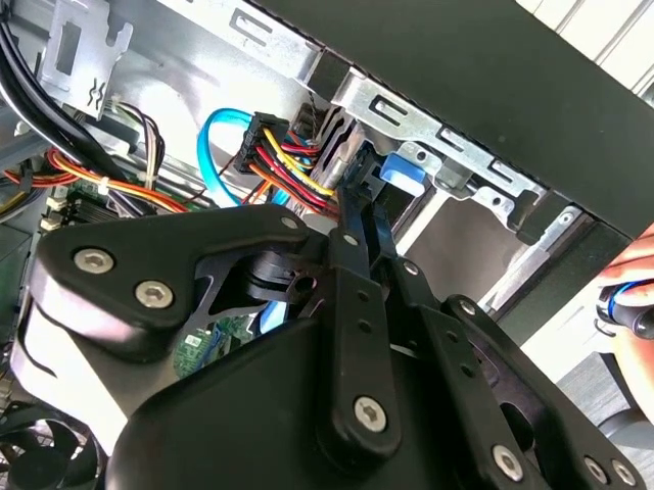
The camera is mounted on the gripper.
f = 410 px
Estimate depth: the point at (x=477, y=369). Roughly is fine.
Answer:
approximately 3 inches
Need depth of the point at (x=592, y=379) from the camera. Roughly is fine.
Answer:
approximately 66 inches
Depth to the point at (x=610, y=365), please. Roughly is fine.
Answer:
approximately 32 inches
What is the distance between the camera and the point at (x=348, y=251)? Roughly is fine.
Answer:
approximately 4 inches
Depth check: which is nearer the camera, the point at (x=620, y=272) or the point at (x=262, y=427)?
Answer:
the point at (x=262, y=427)
